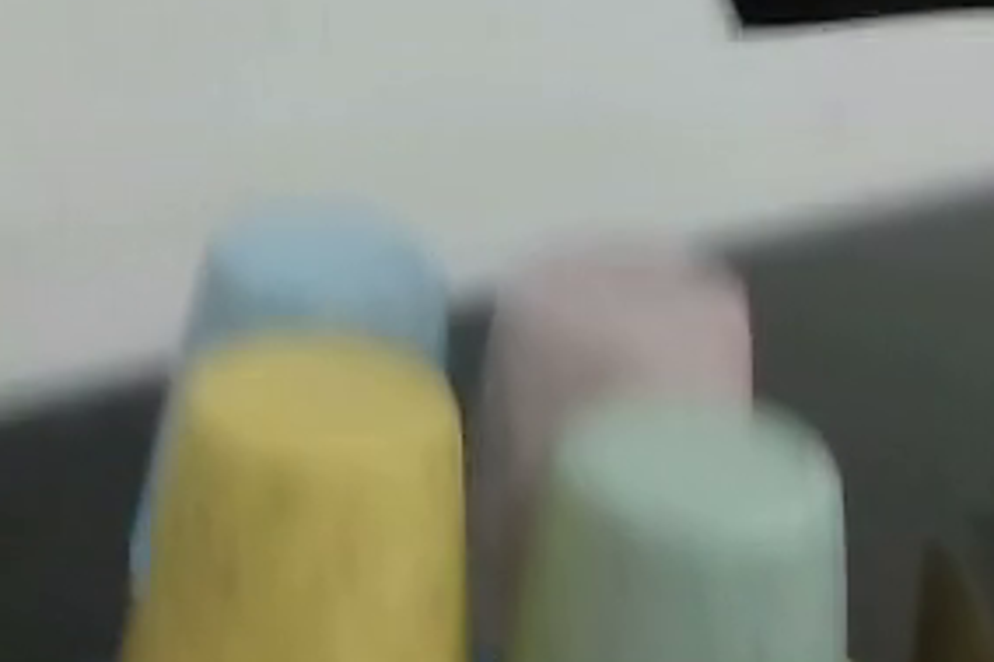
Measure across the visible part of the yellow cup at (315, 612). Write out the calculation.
Real span ≈ 6.1 cm
Edge pixels: (134, 612), (463, 612)
Span in pixels = 463 - 134 = 329 px
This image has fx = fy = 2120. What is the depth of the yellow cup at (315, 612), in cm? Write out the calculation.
Distance = focal length · real span / span in pixels = 2120 · 6.1 / 329 = 39.3 cm
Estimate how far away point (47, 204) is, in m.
0.70
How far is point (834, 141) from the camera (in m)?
0.98
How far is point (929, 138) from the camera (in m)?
1.03
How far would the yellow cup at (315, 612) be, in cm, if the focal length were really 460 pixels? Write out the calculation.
Distance = focal length · real span / span in pixels = 460 · 6.1 / 329 = 8.5 cm
